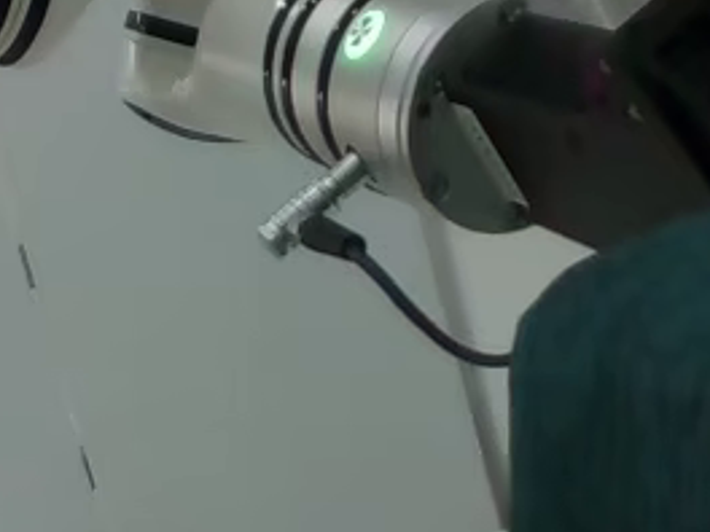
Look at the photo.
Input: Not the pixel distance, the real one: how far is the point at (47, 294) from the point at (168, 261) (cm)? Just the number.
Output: 10.7
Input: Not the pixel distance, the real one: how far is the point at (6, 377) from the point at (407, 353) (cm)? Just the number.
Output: 35.1
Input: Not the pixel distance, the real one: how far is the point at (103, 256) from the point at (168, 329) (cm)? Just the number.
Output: 8.3
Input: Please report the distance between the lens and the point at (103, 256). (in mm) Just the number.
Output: 1386
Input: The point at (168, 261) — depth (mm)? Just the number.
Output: 1396
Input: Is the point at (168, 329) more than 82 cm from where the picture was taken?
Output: yep
